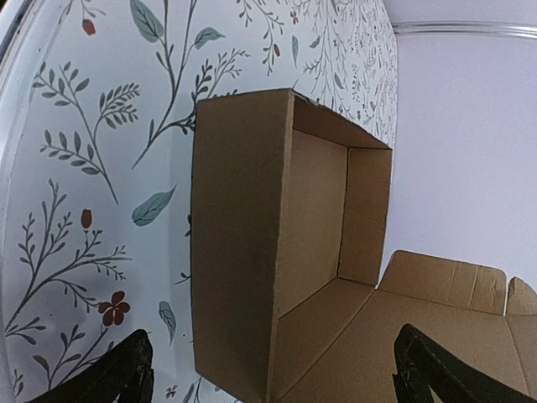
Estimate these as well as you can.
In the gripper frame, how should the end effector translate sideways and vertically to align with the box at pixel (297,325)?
right: 2.5cm, down: 11.9cm
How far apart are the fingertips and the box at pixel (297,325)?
16.4cm
